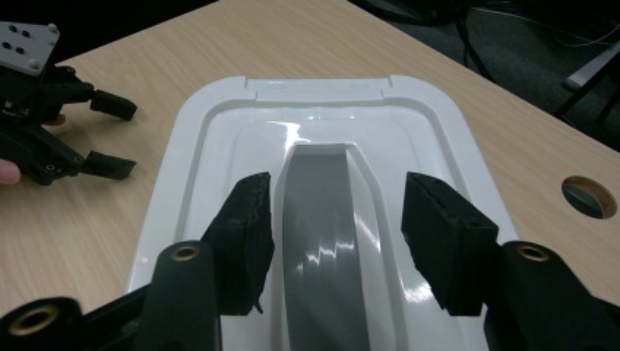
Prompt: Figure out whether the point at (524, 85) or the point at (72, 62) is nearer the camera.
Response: Out of the point at (72, 62) and the point at (524, 85), closest to the camera is the point at (72, 62).

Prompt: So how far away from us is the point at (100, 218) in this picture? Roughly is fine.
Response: In camera coordinates, the point at (100, 218) has a depth of 29cm.

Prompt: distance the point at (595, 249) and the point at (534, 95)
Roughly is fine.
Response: The point at (595, 249) and the point at (534, 95) sit about 134cm from each other.

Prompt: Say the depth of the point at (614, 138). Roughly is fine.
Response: The depth at the point at (614, 138) is 120cm.

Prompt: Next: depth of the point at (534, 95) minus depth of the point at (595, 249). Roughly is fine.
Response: Along the depth axis, the point at (534, 95) lies beyond the point at (595, 249) by 106cm.

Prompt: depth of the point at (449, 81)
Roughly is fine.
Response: Seen from the camera, the point at (449, 81) lies at a depth of 41cm.

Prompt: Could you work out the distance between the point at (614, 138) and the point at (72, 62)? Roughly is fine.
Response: The distance of the point at (614, 138) from the point at (72, 62) is about 167cm.

